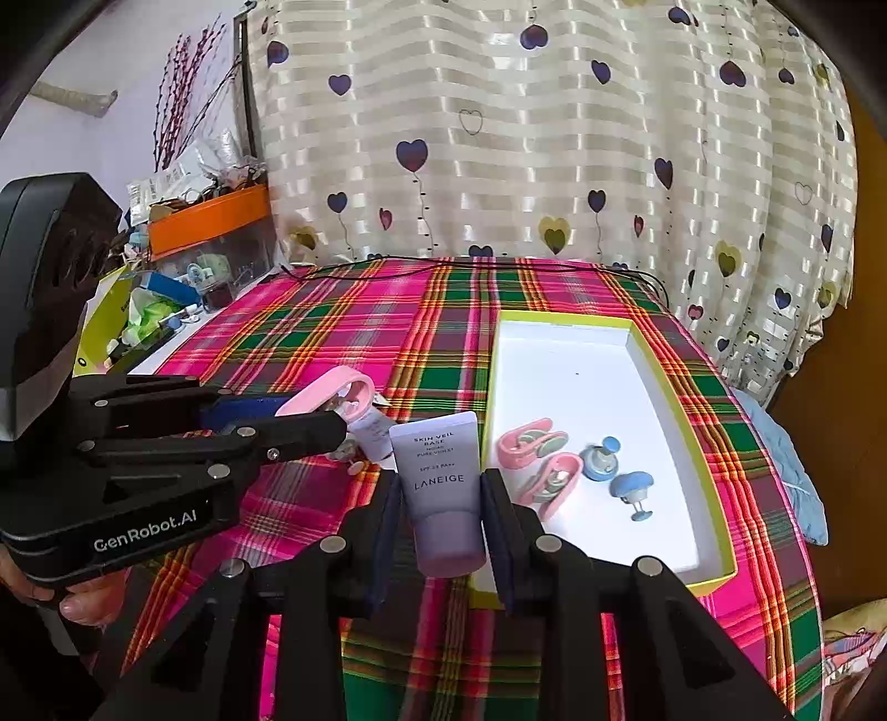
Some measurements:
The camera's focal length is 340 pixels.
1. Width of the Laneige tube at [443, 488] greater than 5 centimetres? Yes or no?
no
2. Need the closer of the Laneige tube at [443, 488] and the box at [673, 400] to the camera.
It's the Laneige tube.
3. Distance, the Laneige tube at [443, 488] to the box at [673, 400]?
Close to 218 millimetres.
